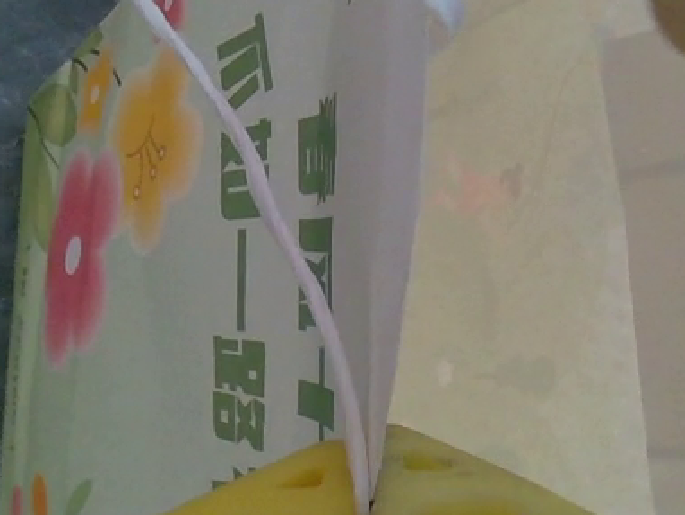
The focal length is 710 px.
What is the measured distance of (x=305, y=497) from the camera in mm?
74

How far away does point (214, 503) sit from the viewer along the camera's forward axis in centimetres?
7.4

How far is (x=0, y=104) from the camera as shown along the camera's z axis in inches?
12.45

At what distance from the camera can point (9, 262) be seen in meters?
0.310

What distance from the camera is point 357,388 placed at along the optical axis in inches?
3.29

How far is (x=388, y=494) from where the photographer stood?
74 mm
